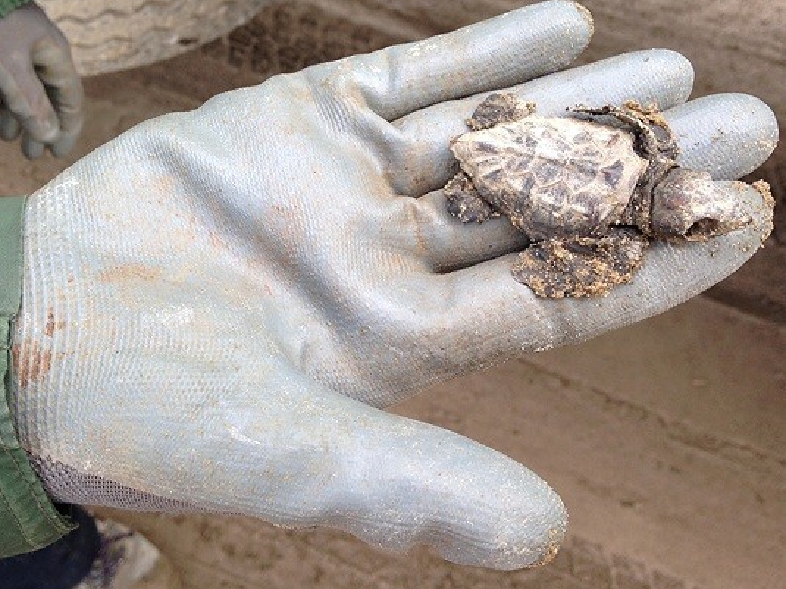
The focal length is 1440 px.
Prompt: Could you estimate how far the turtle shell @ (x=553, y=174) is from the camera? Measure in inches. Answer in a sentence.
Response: Measured from the camera, the turtle shell @ (x=553, y=174) is 14.6 in away.

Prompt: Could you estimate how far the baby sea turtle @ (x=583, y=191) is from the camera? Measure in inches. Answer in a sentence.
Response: Measured from the camera, the baby sea turtle @ (x=583, y=191) is 14.4 in away.

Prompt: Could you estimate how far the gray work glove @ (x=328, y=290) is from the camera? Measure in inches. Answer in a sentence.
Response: Measured from the camera, the gray work glove @ (x=328, y=290) is 12.9 in away.

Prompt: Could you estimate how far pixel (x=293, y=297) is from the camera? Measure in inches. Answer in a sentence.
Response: Measured from the camera, pixel (x=293, y=297) is 13.1 in away.

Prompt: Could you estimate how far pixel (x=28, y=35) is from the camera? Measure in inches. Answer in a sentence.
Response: Measured from the camera, pixel (x=28, y=35) is 16.4 in away.

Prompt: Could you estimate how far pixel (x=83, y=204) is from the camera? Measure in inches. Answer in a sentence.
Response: Measured from the camera, pixel (x=83, y=204) is 12.7 in away.

